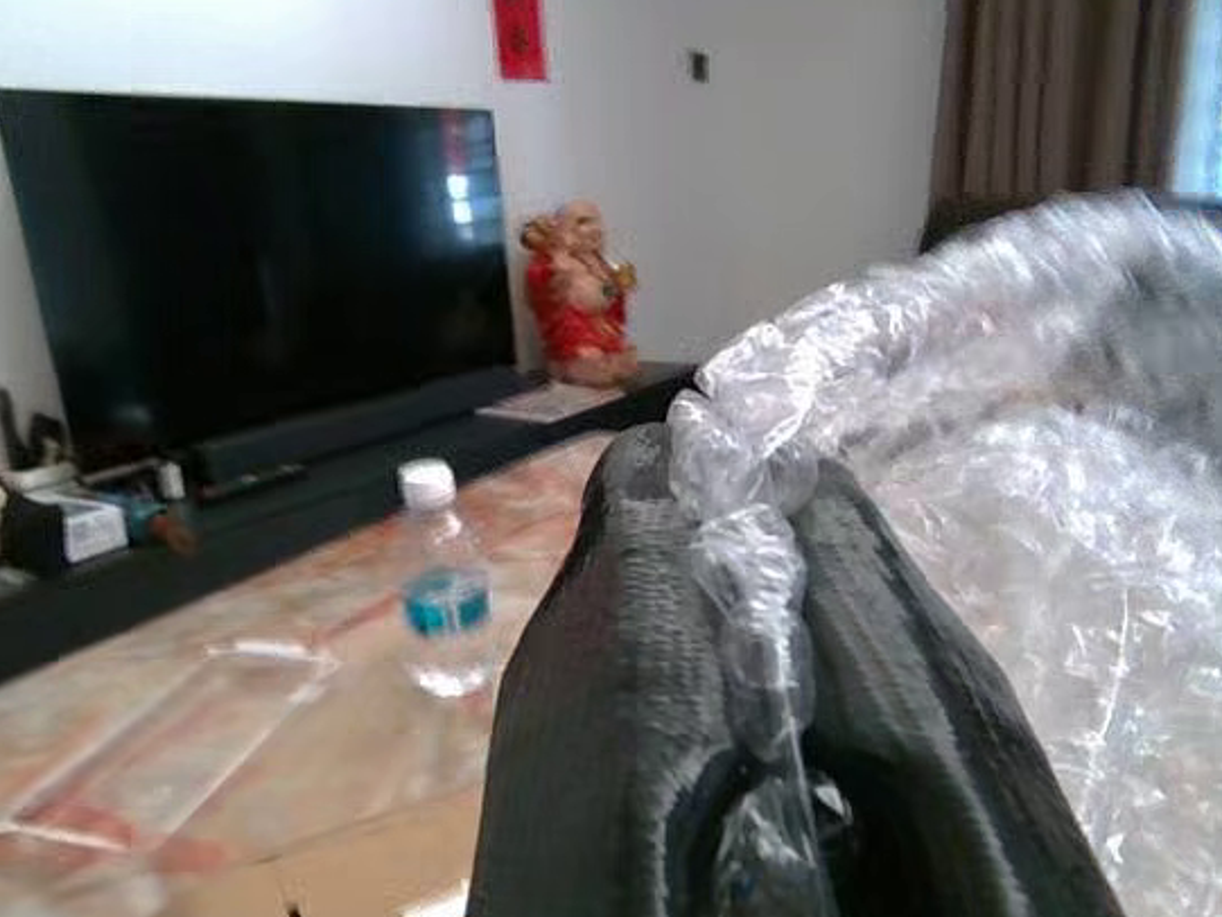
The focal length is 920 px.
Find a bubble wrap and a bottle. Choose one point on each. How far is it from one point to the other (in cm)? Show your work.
Bubble wrap: pixel (1053, 391), depth ≈ 11.6 cm
Bottle: pixel (446, 581), depth ≈ 51.9 cm
Offset in the image plane ≈ 14.6 cm
Depth offset = 51.9 − 11.6 = 40.3 cm
Distance = √(offset in the image plane² + depth offset²) = √(14.6² + 40.3²) = 42.9 cm
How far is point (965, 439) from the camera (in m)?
0.111
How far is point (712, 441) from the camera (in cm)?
7.8
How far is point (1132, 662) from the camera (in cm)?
10.4
